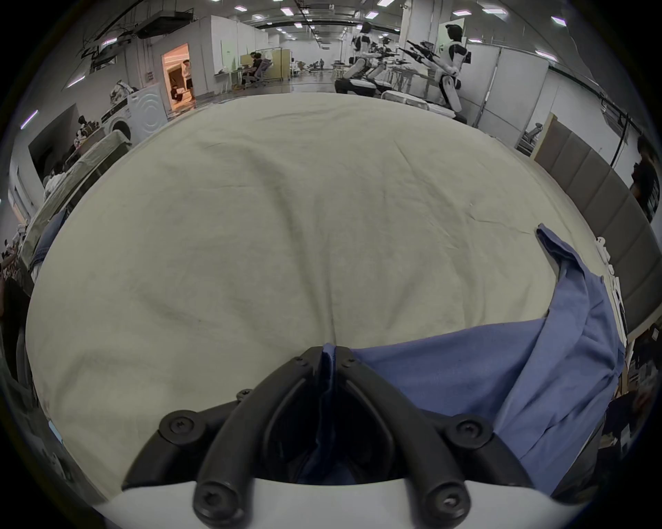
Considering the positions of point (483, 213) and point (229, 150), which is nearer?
point (483, 213)

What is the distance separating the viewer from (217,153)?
22.6 cm

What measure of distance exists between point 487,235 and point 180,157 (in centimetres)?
45.4

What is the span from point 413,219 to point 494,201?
170 millimetres

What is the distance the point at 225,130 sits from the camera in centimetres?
29.1

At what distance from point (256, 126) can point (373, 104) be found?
42.5cm

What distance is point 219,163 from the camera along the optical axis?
0.681ft

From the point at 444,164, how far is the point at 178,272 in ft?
1.177

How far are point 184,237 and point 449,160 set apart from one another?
0.378 metres

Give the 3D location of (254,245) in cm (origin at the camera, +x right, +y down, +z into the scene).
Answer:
(-5.8, -1.5, 14.1)

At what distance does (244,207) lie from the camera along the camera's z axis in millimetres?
159

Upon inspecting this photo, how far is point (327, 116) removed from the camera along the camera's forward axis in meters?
0.330

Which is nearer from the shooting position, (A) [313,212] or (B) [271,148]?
(A) [313,212]

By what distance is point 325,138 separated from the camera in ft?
0.825

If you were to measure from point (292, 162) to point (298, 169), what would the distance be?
2.1 centimetres

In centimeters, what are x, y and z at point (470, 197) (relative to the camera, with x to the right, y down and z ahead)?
(17.6, -8.6, 19.8)

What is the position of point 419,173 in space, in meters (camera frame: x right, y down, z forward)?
(0.110, -0.115, 0.213)

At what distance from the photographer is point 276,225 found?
15.0 centimetres

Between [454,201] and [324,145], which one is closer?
[454,201]

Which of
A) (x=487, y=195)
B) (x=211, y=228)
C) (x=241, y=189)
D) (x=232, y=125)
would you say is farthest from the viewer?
(x=232, y=125)

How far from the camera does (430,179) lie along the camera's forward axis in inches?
8.15

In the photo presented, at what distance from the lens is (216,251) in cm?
13.6

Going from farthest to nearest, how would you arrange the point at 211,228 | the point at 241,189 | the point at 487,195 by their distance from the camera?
the point at 487,195
the point at 241,189
the point at 211,228
